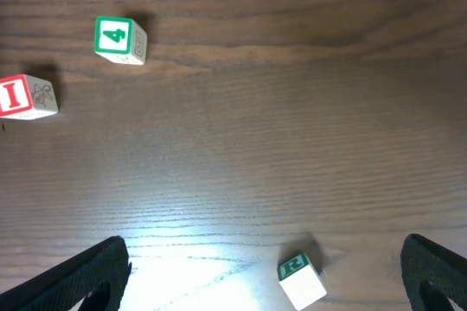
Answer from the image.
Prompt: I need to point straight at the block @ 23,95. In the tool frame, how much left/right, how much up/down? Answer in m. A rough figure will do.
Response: You'd move 0.19 meters left and 0.02 meters up.

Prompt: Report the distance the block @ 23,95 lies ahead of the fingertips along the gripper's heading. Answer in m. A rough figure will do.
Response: Something like 0.15 meters.

